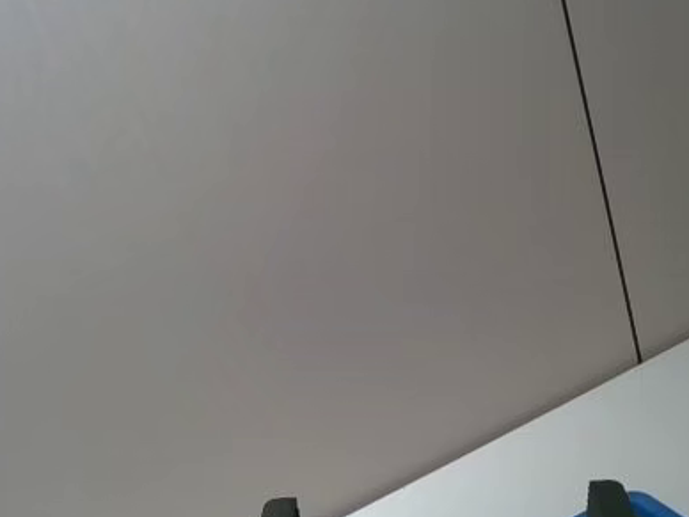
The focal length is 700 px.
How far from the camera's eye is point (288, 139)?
0.526 metres

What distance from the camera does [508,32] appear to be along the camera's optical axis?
569 mm

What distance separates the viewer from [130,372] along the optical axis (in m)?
0.512

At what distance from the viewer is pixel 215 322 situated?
52.6 cm

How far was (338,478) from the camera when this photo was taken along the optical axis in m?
0.575

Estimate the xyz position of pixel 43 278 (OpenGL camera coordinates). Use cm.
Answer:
(-20.1, -1.4, -48.7)

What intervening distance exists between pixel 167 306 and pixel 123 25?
7.60 inches

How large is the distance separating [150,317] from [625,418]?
39.5cm

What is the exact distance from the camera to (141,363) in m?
0.513

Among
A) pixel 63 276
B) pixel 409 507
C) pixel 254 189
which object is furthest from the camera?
pixel 409 507

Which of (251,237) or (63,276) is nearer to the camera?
(63,276)

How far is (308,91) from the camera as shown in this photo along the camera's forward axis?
0.526 m

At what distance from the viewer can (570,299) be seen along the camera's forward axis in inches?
24.56

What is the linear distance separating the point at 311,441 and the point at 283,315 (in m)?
0.107

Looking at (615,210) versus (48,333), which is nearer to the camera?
(48,333)

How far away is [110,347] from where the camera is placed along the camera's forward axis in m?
0.506

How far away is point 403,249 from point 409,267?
0.051 ft

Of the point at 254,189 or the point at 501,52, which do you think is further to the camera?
the point at 501,52

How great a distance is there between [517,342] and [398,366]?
0.379 feet

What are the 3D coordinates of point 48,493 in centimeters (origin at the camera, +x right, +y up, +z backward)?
(-20.7, -16.5, -50.5)

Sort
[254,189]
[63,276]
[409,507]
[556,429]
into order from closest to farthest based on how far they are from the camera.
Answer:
[63,276] < [254,189] < [409,507] < [556,429]

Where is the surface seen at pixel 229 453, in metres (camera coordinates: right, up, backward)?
(-0.087, -0.150, -0.543)

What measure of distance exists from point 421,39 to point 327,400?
0.294 meters
